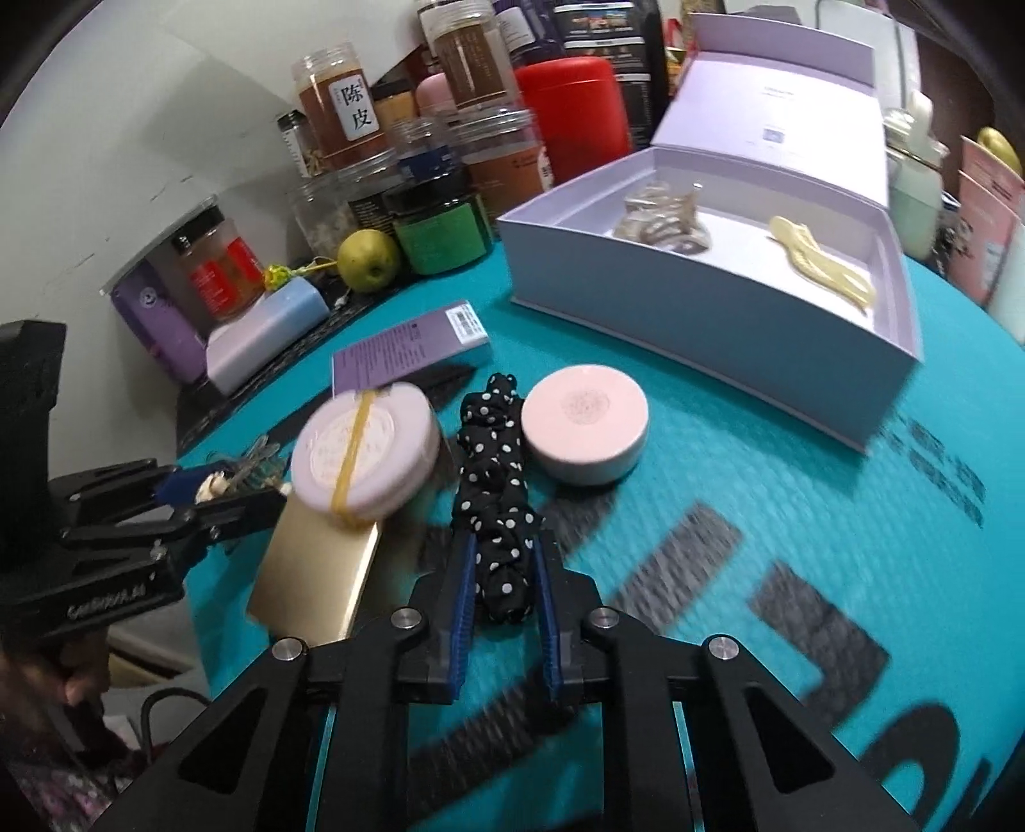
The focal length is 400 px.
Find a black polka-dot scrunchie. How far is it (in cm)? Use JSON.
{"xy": [494, 487], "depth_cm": 13.4}
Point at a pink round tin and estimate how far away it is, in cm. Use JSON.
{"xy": [585, 432], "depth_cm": 14.2}
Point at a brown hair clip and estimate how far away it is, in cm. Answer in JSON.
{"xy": [664, 221], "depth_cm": 21.9}
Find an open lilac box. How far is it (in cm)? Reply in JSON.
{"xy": [699, 320], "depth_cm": 15.6}
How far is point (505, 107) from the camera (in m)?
0.238
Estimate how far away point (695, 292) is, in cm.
14.7
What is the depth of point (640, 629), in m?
0.072
